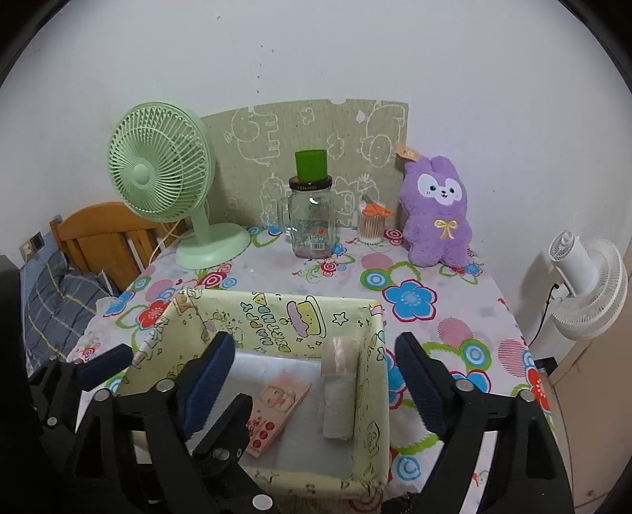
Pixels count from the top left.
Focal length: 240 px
What depth does the camera see the spot at x=334, y=162 at (centimeters)? Just the number. Answer: 47.0
Depth reading at the spot at x=307, y=157 (centimeters)? Just the number. Answer: 35.0
What depth does the camera see the spot at x=447, y=250 at (centimeters)? Just the number. Answer: 37.7
How far is the spot at x=185, y=194 from me, looking through this camera (centimeters)? Just the number. Answer: 33.1
Need depth of the spot at x=232, y=197 from the camera. Use centimeters. Just the number. Answer: 54.6
